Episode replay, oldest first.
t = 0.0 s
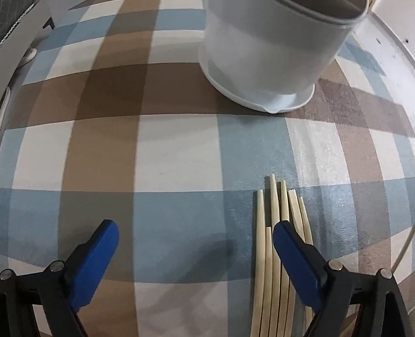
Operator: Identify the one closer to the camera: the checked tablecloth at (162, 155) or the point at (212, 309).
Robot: The point at (212, 309)
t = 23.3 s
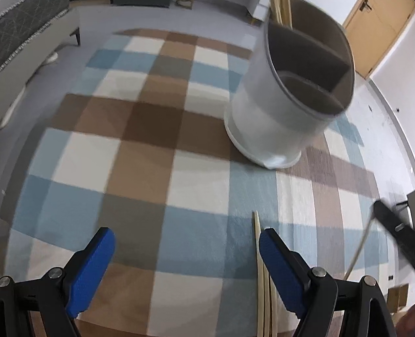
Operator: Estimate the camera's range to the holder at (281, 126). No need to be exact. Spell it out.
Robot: Eighteen centimetres
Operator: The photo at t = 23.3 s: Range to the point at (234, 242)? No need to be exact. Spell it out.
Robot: Nineteen centimetres
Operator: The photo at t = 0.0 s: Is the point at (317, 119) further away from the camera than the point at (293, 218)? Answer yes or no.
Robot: Yes
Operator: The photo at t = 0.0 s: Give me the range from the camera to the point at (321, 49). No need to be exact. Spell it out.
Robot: Ten centimetres
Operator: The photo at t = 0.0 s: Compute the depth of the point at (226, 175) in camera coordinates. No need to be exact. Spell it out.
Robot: Fifteen centimetres
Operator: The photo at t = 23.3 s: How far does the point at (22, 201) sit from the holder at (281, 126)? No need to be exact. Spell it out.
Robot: Twenty-seven centimetres
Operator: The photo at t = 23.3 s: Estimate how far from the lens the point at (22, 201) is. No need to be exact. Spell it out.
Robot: Fourteen centimetres
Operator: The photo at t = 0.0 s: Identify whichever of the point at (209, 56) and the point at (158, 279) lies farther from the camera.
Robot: The point at (209, 56)
